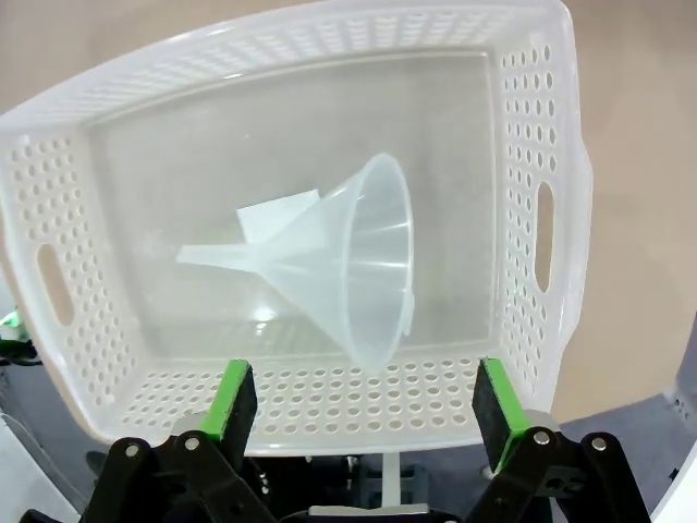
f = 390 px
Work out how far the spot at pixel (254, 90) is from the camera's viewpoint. 20.4 cm
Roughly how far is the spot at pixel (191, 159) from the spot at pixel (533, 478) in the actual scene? 23.2 cm
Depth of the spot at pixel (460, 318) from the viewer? 25.1 cm
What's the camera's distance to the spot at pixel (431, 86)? 19.9 cm
